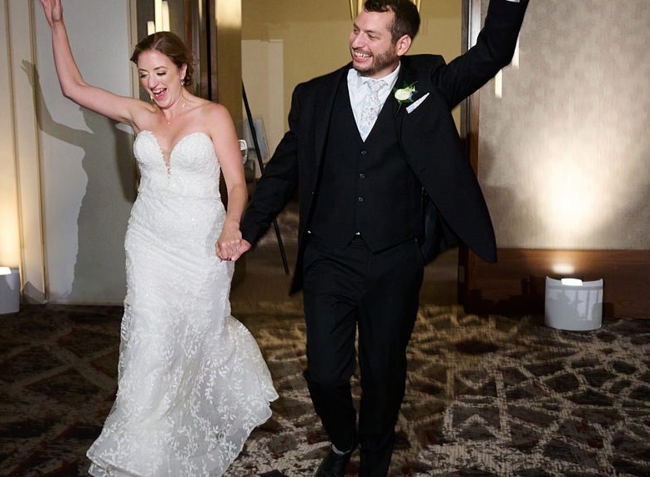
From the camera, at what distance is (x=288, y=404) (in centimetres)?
384

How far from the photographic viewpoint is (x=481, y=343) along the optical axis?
4.94 m

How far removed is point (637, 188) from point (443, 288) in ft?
5.81

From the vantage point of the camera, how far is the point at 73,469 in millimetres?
3110

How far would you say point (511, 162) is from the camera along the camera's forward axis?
5589 mm

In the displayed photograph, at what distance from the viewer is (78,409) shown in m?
3.78

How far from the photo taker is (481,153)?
18.4 feet

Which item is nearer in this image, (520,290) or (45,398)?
(45,398)

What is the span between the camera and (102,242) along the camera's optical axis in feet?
19.2

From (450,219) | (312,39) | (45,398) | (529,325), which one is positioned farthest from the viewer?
(312,39)

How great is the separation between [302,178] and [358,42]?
0.47 meters

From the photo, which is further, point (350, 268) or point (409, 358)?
point (409, 358)

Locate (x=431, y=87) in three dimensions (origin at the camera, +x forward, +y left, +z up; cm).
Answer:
(253, -33, 46)

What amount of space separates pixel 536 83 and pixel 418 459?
124 inches

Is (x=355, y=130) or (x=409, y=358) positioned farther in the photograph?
(x=409, y=358)

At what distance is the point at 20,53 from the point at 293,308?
2.64 meters

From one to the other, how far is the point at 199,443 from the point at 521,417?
4.88 ft

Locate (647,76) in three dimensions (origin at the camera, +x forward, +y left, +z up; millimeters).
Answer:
(5453, -2108, 1064)

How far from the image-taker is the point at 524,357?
465cm

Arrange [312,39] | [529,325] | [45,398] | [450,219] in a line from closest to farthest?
[450,219] → [45,398] → [529,325] → [312,39]

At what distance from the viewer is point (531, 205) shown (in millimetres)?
5613

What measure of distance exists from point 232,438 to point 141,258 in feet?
2.65

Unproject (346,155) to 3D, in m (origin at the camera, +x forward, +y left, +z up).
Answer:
(2.57, -0.07, 0.26)
